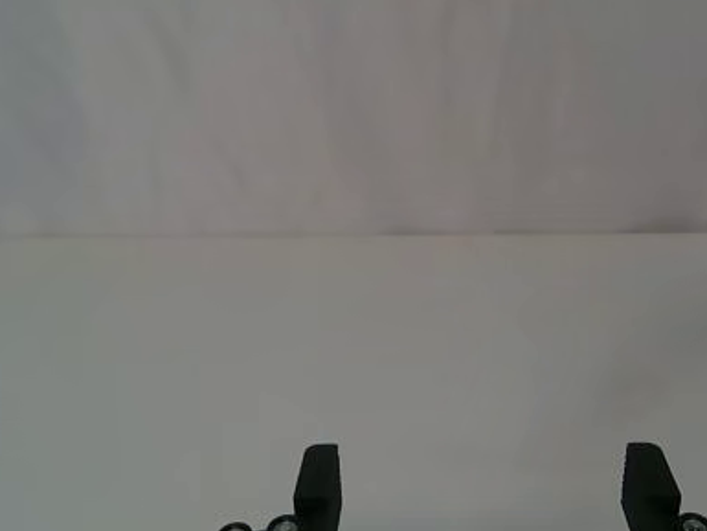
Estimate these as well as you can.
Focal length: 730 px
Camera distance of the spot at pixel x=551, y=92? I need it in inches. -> Its depth is about 21.1 inches.
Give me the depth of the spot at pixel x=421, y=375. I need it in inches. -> 17.1 inches, roughly.
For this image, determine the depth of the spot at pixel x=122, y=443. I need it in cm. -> The depth is 39.5 centimetres.
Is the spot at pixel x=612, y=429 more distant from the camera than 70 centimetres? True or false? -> false
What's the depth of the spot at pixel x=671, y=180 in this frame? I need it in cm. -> Depth: 57.0 centimetres.
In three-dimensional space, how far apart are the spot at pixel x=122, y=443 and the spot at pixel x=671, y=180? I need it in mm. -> 445 millimetres or so.
